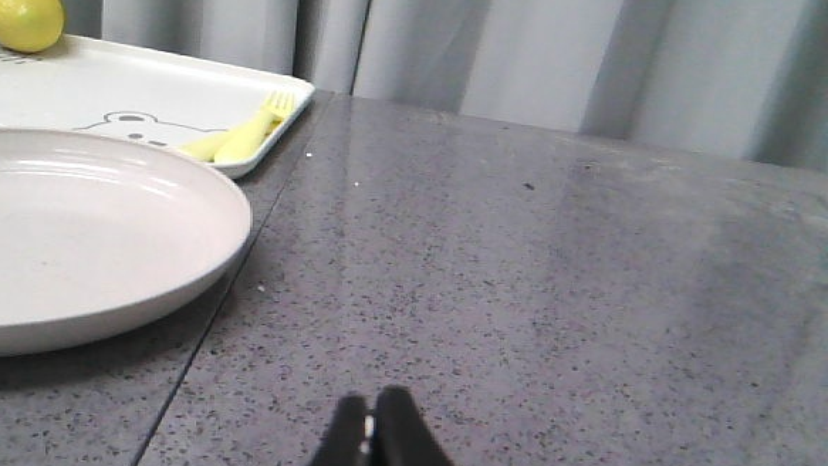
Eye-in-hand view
TCP to the plate @ (63, 237) along tool axis: 21 cm
sideways offset of the plate @ (63, 237) from fingertips: left 14 cm
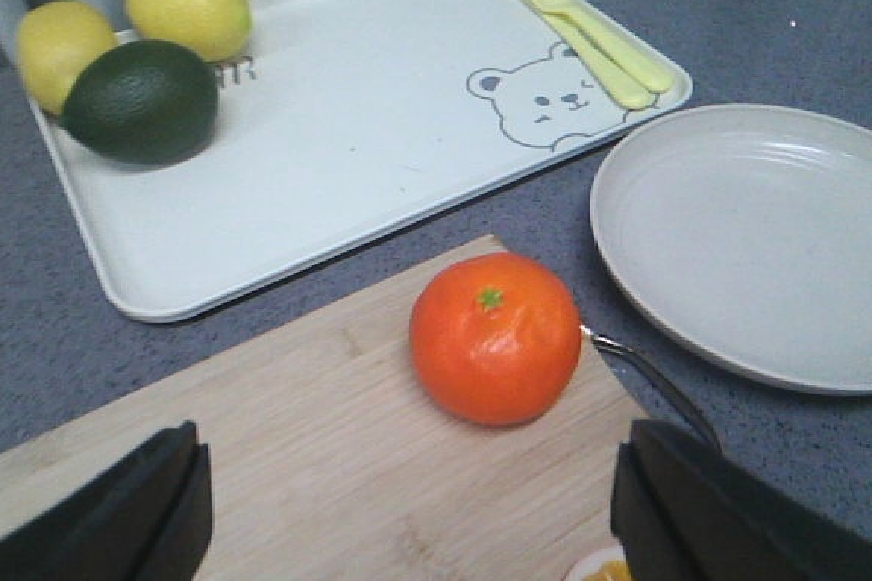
TCP to the plate @ (745, 216) along tool axis: 30 cm
sideways offset of the plate @ (745, 216) from fingertips: right 19 cm
